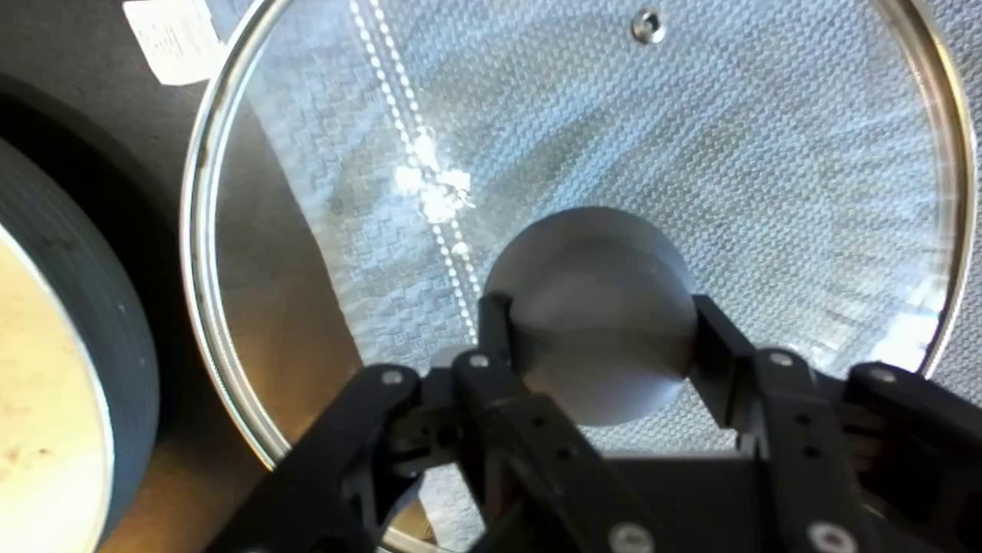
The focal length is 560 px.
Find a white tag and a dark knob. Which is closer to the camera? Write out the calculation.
White tag: pixel (173, 41), depth ≈ 23.6 cm
Dark knob: pixel (606, 261), depth ≈ 14.7 cm
Comparison: 14.7 < 23.6
Closer: dark knob
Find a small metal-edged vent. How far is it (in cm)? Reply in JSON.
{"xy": [649, 26], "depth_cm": 24.2}
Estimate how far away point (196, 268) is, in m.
0.191
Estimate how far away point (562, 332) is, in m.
0.144
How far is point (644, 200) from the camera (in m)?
0.263
